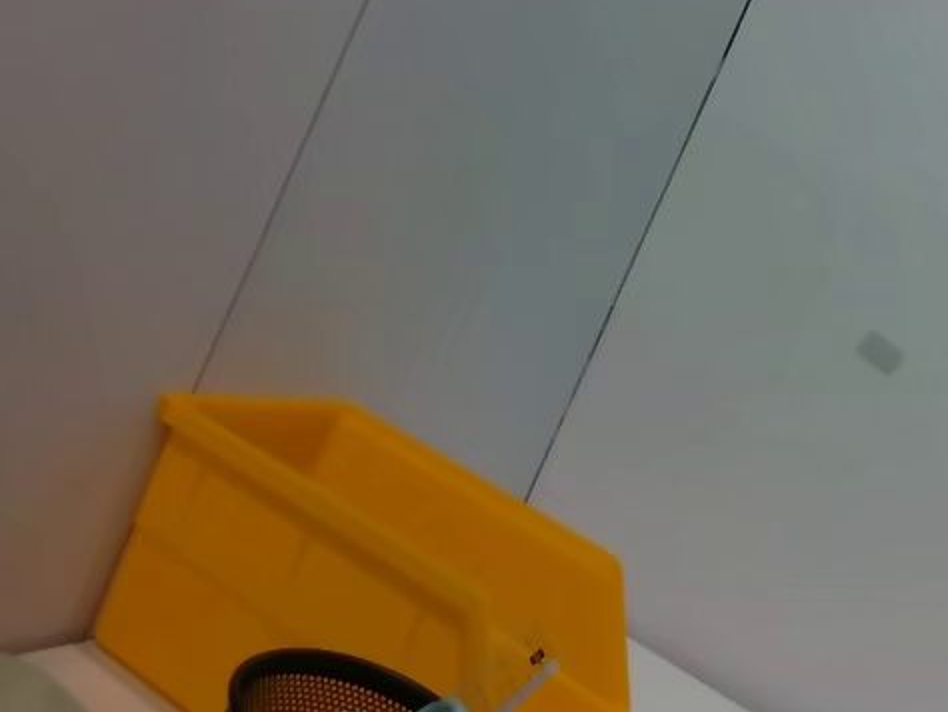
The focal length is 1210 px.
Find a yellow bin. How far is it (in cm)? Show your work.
Position in the image: (301, 525)
Opposite edges: (125, 555), (609, 555)
Apparent span = 609 - 125 = 484 px
Actual span ≈ 22.1 cm
Distance = focal length × actual span / apparent span = 1210 × 22.1 / 484 = 55.2 cm
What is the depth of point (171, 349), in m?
0.531
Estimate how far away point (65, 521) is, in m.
0.516
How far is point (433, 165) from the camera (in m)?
0.651
